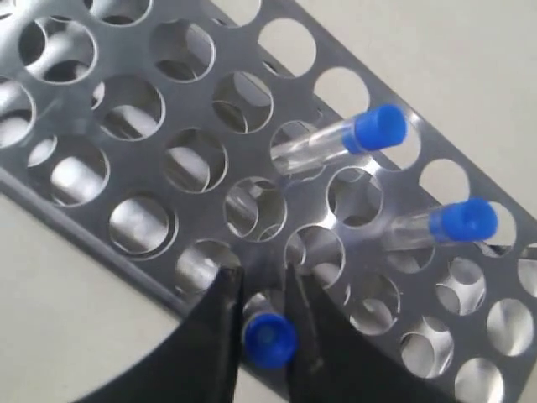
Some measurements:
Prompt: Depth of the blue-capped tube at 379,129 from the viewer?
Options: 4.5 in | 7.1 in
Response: 4.5 in

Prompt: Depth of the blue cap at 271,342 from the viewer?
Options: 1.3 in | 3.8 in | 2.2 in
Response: 3.8 in

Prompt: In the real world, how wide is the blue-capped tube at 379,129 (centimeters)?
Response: 1.1 cm

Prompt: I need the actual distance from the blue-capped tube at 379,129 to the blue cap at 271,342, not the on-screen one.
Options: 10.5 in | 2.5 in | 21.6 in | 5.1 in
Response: 2.5 in

